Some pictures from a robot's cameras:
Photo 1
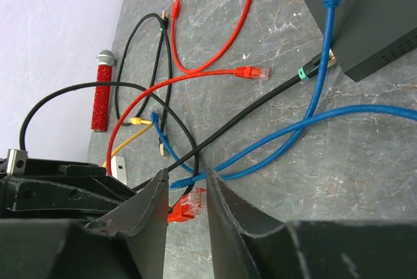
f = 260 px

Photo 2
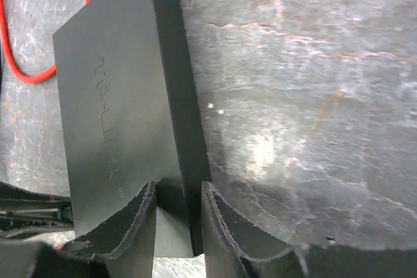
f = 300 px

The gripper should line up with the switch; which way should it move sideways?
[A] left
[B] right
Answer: A
